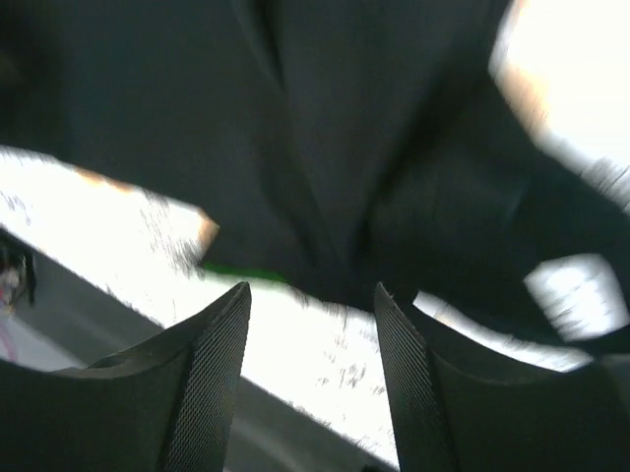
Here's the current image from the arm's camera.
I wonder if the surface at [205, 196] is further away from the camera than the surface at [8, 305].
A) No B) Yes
A)
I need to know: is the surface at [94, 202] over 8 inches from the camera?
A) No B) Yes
B)
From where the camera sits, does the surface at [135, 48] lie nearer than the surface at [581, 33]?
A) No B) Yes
A)
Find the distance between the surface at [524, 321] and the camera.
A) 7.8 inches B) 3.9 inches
A)
